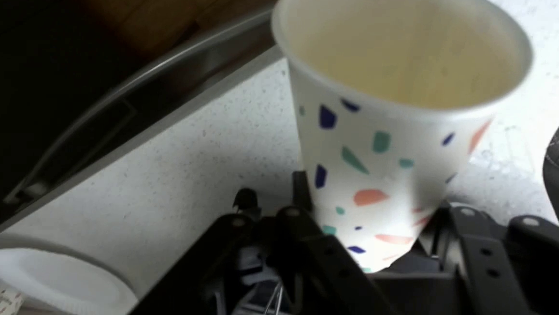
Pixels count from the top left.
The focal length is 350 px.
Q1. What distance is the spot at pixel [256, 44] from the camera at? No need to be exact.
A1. approximately 31cm

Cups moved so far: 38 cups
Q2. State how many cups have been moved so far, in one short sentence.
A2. So far, 38 cups have been moved.

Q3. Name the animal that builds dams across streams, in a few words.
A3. The beaver

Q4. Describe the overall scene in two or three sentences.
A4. A dark gripper is at a paper cup decorated with scattered teal, navy and coral shapes, above a speckled white surface. A white rounded item sits in the lower left corner. Beyond the edge of the surface there is a dark area with a curved metallic bar and some brown flooring.

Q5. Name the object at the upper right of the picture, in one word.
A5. Cup

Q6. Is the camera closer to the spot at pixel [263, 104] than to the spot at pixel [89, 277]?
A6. yes

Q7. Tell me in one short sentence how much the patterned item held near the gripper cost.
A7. I can't tell its price from the photo.

